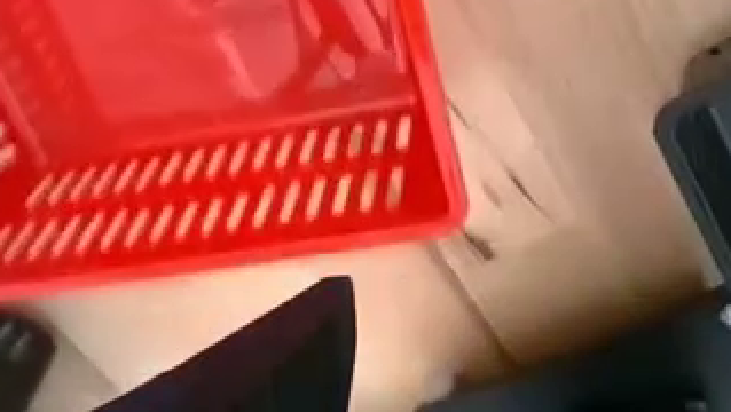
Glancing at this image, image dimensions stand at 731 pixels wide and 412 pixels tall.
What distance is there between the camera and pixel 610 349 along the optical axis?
227 millimetres

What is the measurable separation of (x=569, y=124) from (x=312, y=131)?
0.07 meters

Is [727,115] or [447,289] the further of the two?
[447,289]

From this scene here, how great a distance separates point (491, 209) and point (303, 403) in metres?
0.15

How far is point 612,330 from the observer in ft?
0.80

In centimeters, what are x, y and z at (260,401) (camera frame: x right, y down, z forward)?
(-1.0, 1.9, 7.5)

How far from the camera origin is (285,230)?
0.610ft

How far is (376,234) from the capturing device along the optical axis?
0.17 m

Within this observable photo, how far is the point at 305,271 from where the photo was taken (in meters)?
0.25

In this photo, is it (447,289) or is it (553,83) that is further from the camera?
(447,289)

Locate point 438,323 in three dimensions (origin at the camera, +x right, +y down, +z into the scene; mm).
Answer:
(26, 40, 254)

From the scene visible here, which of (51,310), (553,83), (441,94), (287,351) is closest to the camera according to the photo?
(287,351)

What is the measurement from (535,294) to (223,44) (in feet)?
0.41

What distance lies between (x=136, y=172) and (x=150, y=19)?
4.5cm

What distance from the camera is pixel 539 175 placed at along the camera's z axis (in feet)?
0.73

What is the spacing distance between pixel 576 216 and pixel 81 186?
0.490ft

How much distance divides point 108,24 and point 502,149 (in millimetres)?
118

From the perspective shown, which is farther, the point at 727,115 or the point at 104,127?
the point at 104,127

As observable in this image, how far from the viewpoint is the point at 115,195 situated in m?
0.23

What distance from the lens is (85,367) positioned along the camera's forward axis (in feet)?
0.94

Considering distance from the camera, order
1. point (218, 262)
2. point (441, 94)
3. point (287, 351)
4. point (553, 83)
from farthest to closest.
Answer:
point (553, 83)
point (218, 262)
point (441, 94)
point (287, 351)

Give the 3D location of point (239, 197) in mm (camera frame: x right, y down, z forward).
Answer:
(-32, -2, 206)

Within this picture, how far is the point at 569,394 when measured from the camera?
23.5cm
